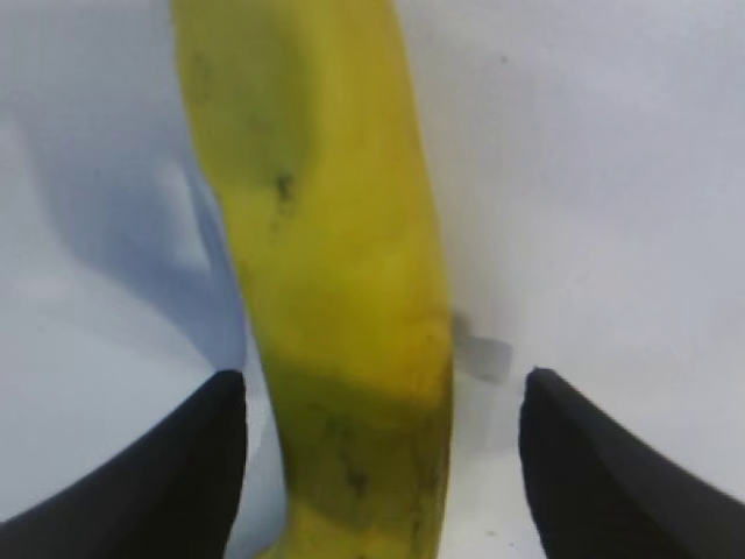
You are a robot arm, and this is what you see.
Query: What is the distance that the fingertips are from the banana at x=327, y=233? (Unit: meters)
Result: 0.055 meters
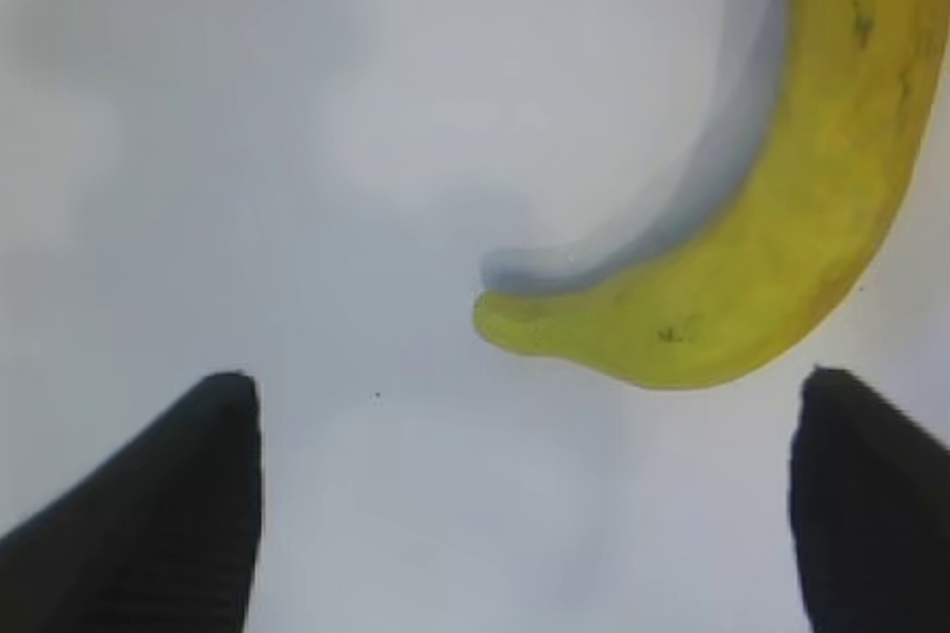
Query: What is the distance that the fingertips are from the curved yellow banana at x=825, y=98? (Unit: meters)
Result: 0.121 meters
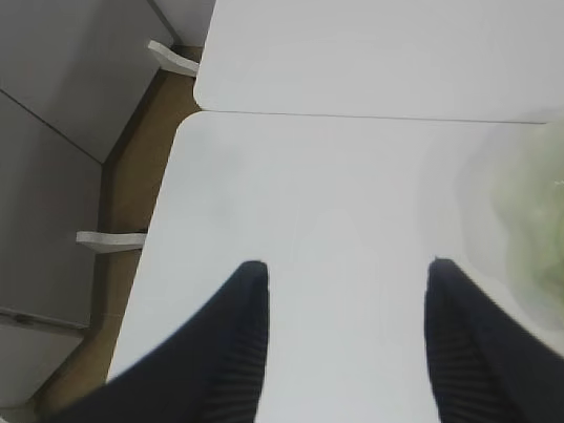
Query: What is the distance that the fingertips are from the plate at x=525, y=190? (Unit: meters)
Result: 0.398 meters
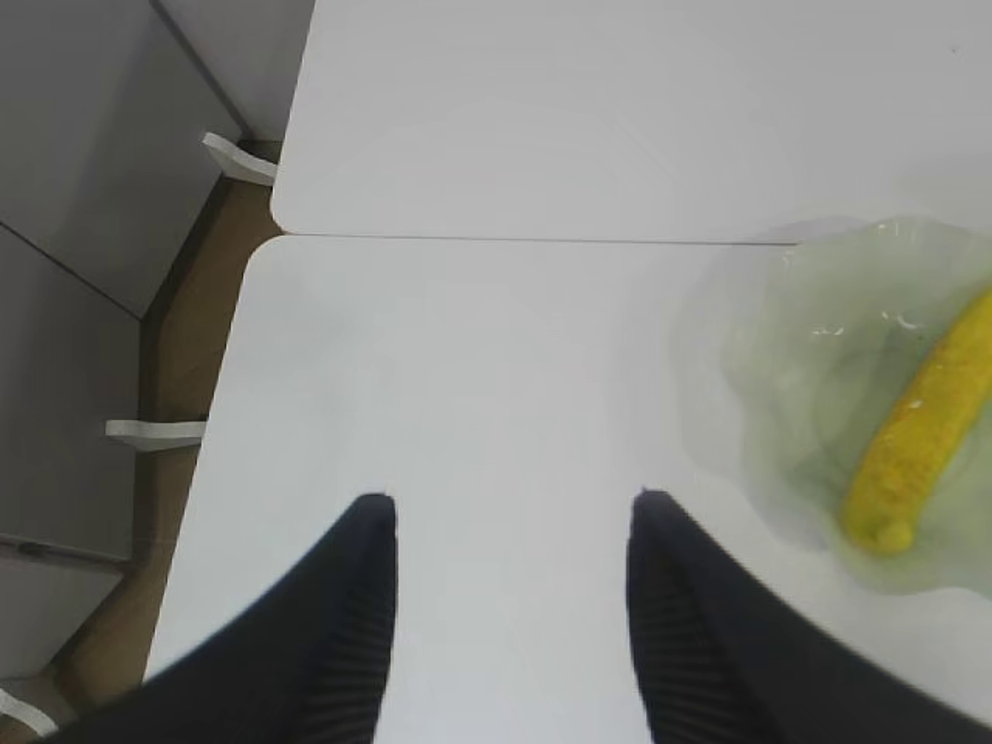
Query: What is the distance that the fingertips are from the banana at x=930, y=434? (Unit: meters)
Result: 0.388 meters
